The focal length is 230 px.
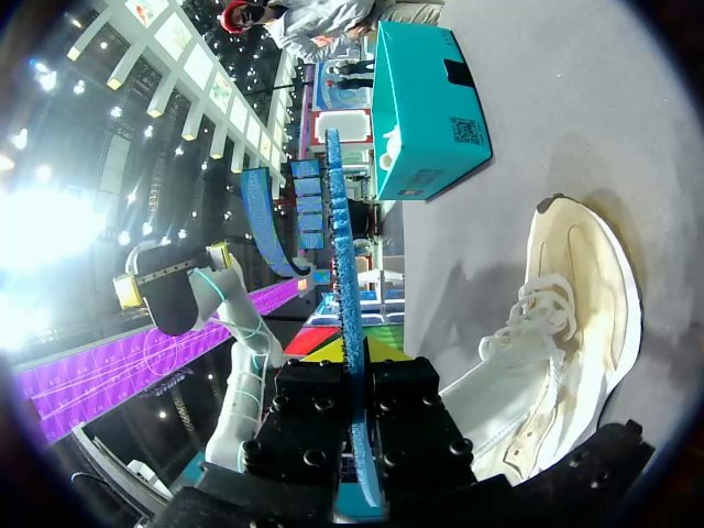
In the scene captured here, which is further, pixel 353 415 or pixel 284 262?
pixel 284 262

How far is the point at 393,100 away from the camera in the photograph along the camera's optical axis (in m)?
0.547

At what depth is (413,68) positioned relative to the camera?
26.2 centimetres

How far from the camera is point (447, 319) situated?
0.489 meters

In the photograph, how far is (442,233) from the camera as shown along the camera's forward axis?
521 millimetres

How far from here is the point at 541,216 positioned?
0.437 feet

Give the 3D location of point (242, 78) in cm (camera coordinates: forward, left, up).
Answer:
(551.6, 385.8, 587.7)

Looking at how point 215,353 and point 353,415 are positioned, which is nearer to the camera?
point 353,415

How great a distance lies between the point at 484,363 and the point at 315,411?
12.1cm

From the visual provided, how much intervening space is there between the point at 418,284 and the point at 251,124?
8095 millimetres

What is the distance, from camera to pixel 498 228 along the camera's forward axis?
284 millimetres

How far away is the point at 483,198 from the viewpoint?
1.049 feet

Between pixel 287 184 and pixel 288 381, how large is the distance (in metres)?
8.066

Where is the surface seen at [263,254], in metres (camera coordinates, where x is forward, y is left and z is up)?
(7.138, 3.027, -0.062)

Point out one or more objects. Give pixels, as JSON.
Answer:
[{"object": "insole", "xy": [347, 298]}, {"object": "shoe", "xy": [561, 331]}]

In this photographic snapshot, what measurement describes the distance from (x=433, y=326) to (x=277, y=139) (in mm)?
8648

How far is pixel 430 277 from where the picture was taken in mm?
621

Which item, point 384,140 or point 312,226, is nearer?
point 384,140
